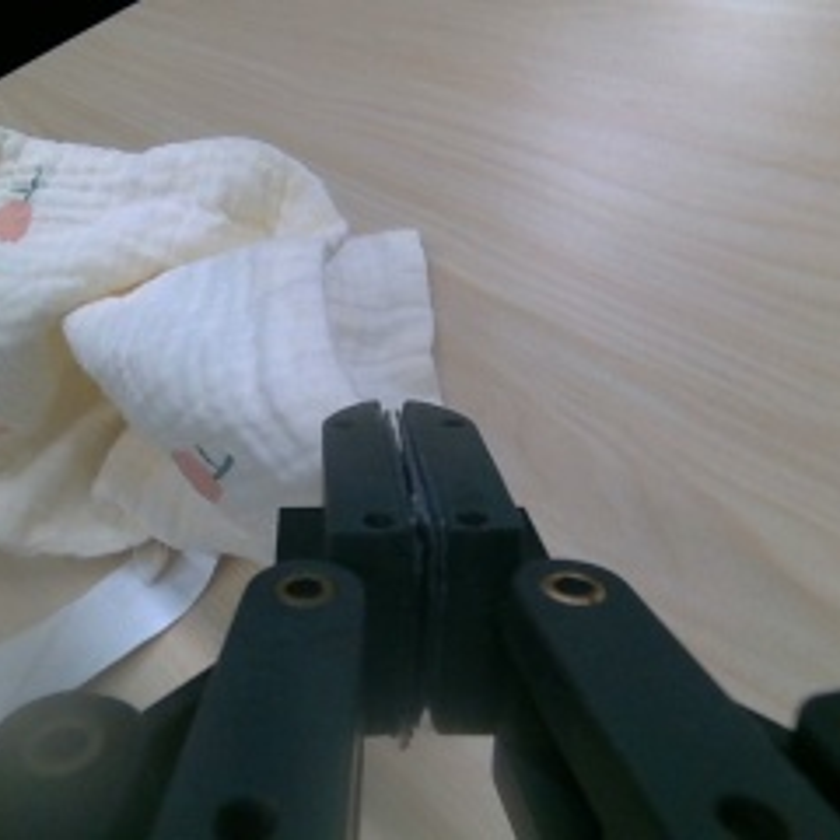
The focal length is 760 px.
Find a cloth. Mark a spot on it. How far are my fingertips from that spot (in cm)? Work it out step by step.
Where the fingertips would meet: at (384, 463), depth ≈ 11.2 cm
Cloth: at (138, 309), depth ≈ 18.1 cm
Ahead = object depth - fingertip depth = 18.1 - 11.2 = 6.9 cm
Right of the fingertips ≈ -5.3 cm
Down from the fingertips ≈ -3.3 cm
Total distance = √(ahead² + right² + down²) = √(6.9² + (-5.3)² + (-3.3)²) = 9.3 cm
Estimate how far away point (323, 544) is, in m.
0.083
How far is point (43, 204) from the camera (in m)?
0.208
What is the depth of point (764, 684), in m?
0.167
